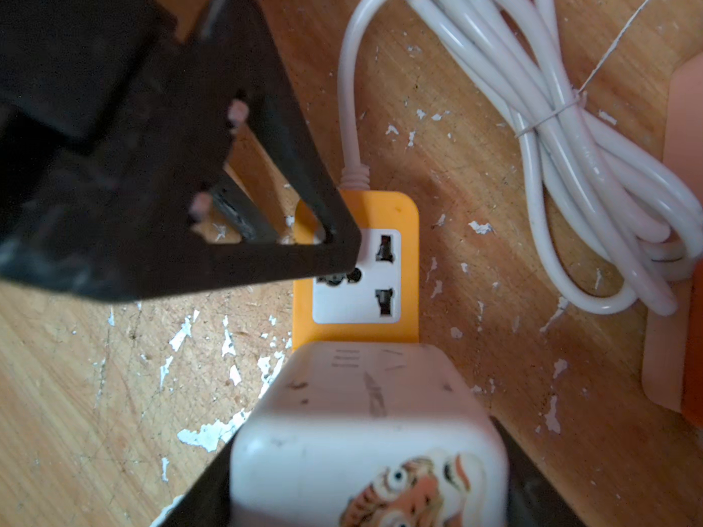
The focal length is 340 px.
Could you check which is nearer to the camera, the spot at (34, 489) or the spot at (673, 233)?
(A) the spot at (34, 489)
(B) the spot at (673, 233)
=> B
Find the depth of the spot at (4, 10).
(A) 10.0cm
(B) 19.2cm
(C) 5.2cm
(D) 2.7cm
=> C
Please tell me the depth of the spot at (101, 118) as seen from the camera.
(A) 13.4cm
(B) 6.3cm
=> B
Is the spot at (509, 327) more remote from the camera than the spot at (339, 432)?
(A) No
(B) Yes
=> B
